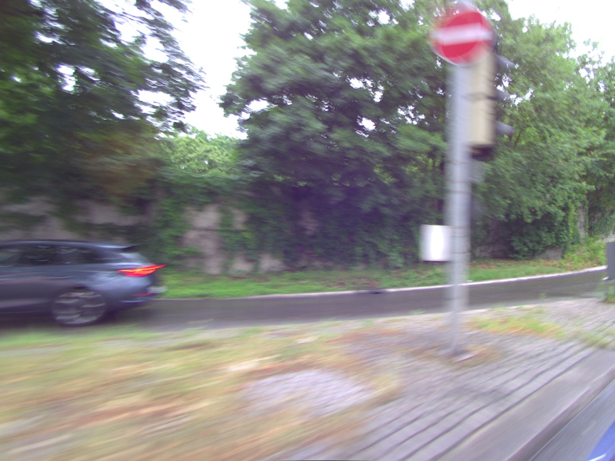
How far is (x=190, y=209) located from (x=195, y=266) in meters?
1.69

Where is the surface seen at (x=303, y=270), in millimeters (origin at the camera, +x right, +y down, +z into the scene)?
(-132, 1285, 12904)

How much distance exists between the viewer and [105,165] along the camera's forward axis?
42.9 feet

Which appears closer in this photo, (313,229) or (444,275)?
(444,275)

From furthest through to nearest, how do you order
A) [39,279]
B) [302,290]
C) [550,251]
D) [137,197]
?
[550,251]
[137,197]
[302,290]
[39,279]

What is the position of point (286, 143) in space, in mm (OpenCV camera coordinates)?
(-572, -2271, 10357)

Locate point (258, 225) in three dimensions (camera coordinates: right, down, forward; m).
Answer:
(-1.53, -0.15, 12.21)

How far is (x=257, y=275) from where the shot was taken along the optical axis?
11533 millimetres

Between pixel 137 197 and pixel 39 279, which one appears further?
pixel 137 197

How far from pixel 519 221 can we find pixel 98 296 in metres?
17.9

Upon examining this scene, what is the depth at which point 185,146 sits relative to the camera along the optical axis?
2024 inches

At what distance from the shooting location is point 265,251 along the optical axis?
12.4 metres

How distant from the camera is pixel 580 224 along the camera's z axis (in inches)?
815

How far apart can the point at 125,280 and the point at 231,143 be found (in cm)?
544

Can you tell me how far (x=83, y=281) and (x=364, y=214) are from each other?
8.61 metres

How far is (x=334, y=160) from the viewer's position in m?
11.2

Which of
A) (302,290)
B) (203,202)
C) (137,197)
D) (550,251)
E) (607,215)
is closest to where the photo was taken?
(302,290)

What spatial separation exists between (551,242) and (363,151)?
480 inches

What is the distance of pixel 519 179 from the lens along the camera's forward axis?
1495cm

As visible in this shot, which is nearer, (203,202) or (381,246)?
(203,202)

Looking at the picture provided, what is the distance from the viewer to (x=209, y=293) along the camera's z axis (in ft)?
32.5

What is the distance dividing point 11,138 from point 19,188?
1624mm

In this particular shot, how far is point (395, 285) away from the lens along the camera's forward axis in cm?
1136
